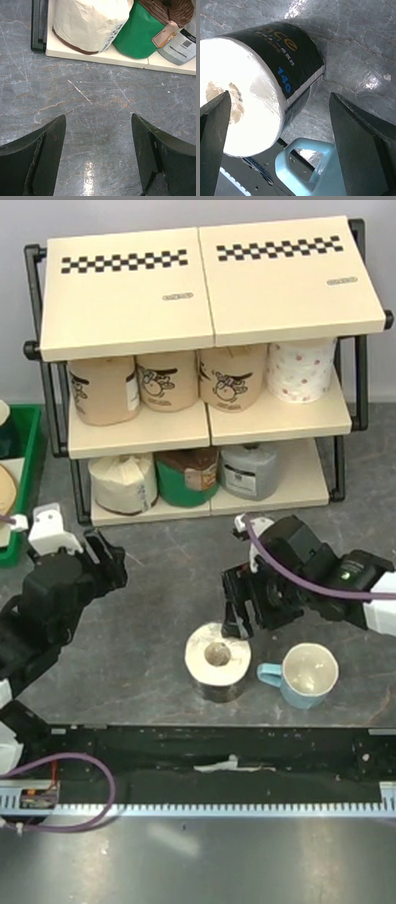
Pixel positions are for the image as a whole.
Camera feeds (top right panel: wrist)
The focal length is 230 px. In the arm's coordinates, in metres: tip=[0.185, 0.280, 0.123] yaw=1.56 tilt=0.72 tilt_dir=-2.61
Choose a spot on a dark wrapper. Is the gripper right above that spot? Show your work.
Dark wrapper: pixel (272, 50)
Spot straight below the gripper: (292, 86)
Gap right in the image ≈ -0.018 m
Gap up in the image ≈ 0.024 m
Image right, in the arm's axes = (cos(yaw), sin(yaw)) = (cos(1.56), sin(1.56)) = (0.011, 1.000)
Image up, in the arm's axes = (-sin(yaw), cos(yaw)) = (-1.000, 0.011)
Move = gap right · image right + gap up · image up = -0.018 · (0.011, 1.000) + 0.024 · (-1.000, 0.011) = (-0.024, -0.018) m
Target = tip + move = (0.185, 0.280) + (-0.024, -0.018) = (0.161, 0.262) m
Length of the move = √((-0.024)² + (-0.018)²) = 0.030 m
Lined up (within 0.02 m)? 0.030 ≥ 0.02, so no
